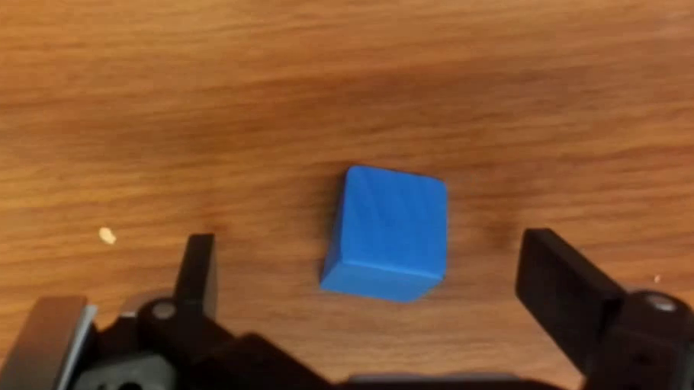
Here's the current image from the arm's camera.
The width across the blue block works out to 31 mm.
